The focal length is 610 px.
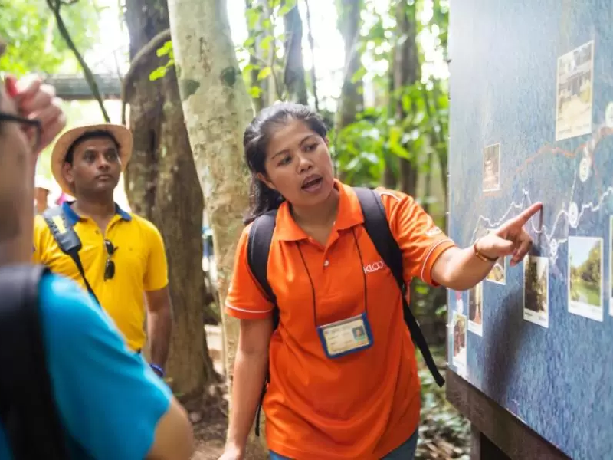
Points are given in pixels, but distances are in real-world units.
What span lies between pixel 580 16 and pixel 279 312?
1.23 m

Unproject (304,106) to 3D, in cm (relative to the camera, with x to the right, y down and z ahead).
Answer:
(-1, -41, 206)

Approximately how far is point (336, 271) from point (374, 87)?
7.82 metres

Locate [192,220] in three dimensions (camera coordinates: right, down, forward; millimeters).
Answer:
(-902, -76, 4892)

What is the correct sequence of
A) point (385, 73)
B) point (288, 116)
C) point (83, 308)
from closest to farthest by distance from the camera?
point (83, 308) → point (288, 116) → point (385, 73)

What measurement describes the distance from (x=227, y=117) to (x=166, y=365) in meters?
2.74

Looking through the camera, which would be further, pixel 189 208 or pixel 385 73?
pixel 385 73

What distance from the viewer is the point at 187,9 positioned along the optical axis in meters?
2.87

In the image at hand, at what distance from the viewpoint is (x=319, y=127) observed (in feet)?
6.69

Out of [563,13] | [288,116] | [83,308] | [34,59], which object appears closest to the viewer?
[83,308]

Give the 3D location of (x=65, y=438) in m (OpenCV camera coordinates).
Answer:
(-0.33, 0.29, 0.86)

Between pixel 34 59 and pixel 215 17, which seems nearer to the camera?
pixel 215 17

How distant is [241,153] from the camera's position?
2.89 m

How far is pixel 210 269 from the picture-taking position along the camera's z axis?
25.9 feet

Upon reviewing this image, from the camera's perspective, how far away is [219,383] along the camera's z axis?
5.17 m

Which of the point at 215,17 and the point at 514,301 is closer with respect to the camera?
the point at 514,301

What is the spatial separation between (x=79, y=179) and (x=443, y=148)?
363 centimetres

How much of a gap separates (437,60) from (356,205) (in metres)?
4.58

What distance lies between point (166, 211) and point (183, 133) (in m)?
0.62

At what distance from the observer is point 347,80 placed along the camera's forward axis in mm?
6442

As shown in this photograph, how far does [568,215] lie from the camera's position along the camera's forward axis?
134 centimetres

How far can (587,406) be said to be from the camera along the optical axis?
4.19 ft

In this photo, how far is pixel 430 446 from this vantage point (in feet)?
12.5
